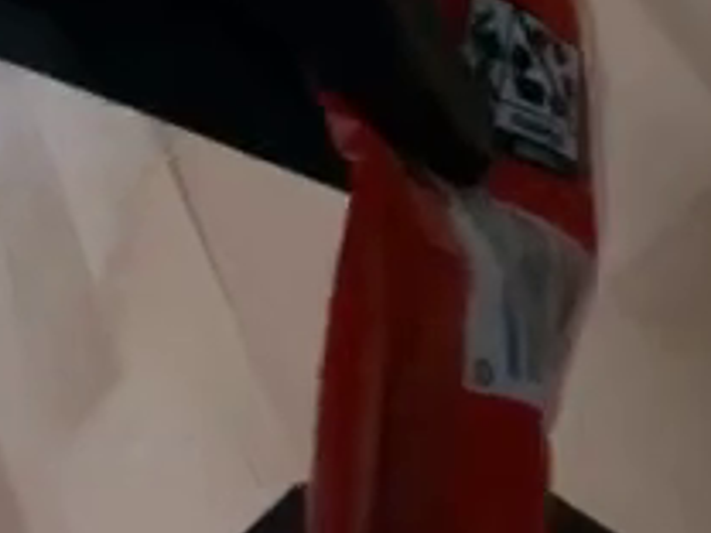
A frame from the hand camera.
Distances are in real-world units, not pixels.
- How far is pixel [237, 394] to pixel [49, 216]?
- 12.7 cm.
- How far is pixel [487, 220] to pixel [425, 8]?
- 1.9 cm.
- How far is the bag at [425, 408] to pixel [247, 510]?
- 21.6 cm.
